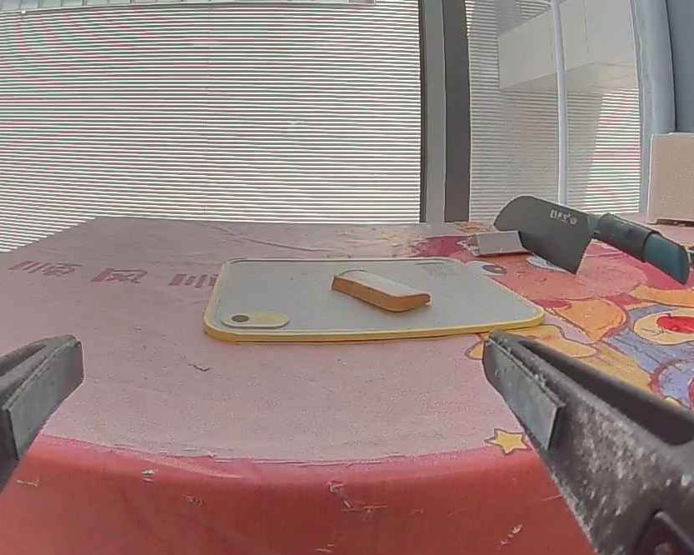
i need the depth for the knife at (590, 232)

0.434 metres

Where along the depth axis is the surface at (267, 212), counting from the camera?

1.132 metres

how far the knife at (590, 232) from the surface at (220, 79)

0.940 metres

